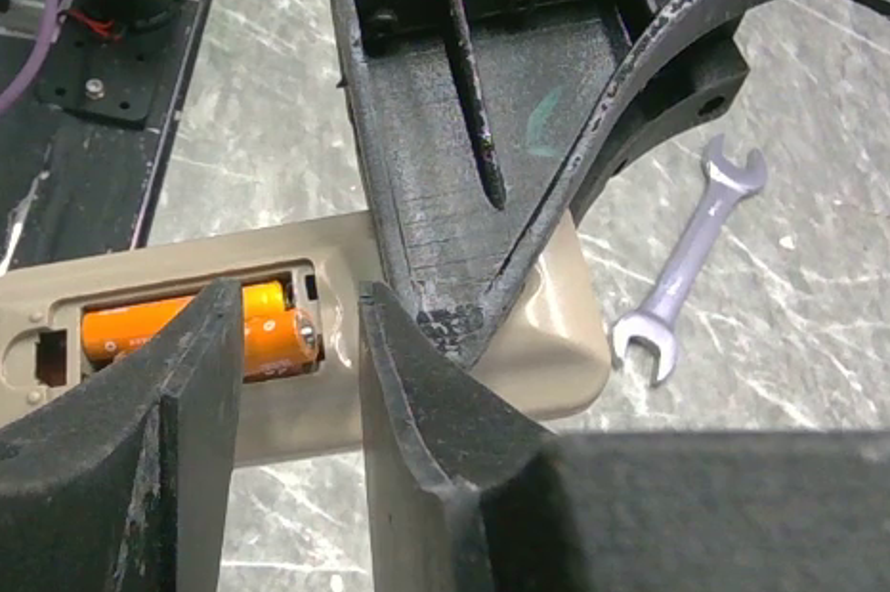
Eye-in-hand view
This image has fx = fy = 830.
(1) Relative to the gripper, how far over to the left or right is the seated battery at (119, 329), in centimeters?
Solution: 3.6 cm left
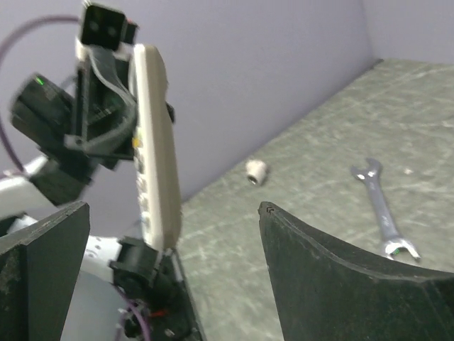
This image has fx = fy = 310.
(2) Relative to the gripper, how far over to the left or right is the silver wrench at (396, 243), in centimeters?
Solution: 30.4 cm right
